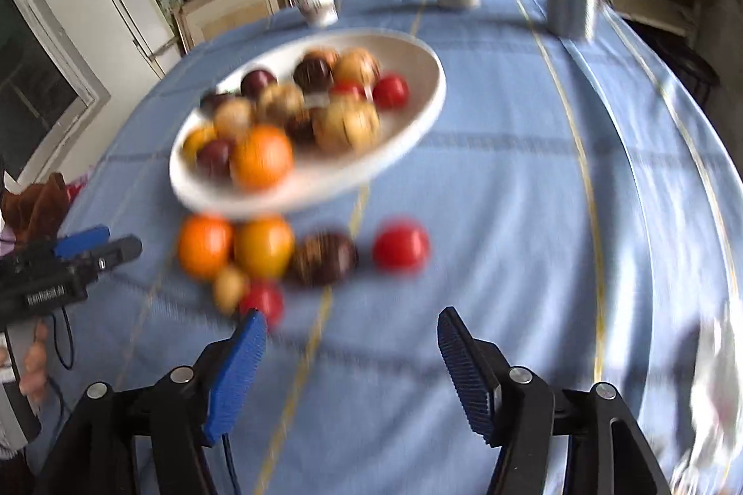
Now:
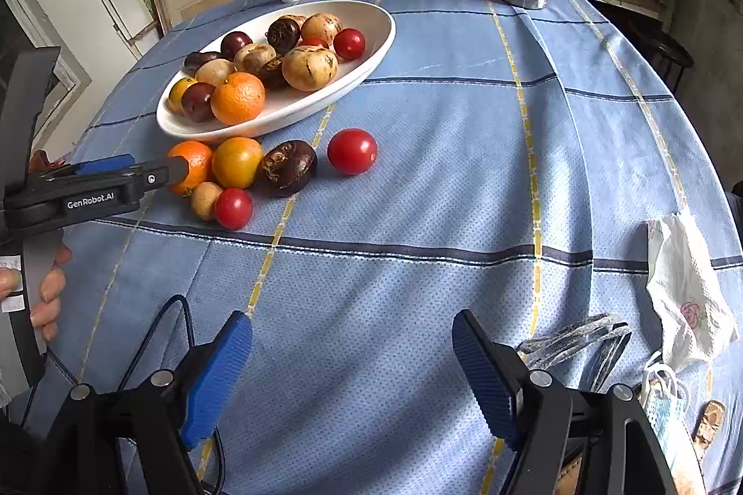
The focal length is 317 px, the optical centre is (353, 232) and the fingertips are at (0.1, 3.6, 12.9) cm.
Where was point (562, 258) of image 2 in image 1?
[620, 381]
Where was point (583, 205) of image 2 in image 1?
[645, 315]
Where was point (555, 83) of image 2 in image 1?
[622, 155]
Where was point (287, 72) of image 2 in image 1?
[319, 131]
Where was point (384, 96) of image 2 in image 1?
[431, 163]
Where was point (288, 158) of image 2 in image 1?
[324, 255]
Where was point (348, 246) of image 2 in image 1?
[394, 360]
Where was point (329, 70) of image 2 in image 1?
[368, 131]
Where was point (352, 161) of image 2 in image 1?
[399, 255]
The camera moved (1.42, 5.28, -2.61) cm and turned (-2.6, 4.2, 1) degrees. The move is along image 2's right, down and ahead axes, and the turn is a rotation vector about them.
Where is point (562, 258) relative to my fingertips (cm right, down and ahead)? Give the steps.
Match in image 1: (620, 381)
Lens distortion: too large to triangulate
Estimated depth ≈ 14.3 cm
Right of the camera ≈ 11.2 cm
Down from the camera ≈ 1.4 cm
From the fingertips = (right, down, depth) − fingertips = (11.2, 1.4, 14.3) − (0.1, 3.6, 12.9) = (11.1, -2.2, 1.4) cm
Would the fingertips close on that exact spot? no
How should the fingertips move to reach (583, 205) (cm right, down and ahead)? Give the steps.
Match in image 1: (645, 315)
Lens distortion: too large to triangulate
Estimated depth ≈ 15.0 cm
Right of the camera ≈ 13.5 cm
Down from the camera ≈ -1.6 cm
From the fingertips = (right, down, depth) − fingertips = (13.5, -1.6, 15.0) − (0.1, 3.6, 12.9) = (13.4, -5.2, 2.1) cm
Would the fingertips close on that exact spot? no
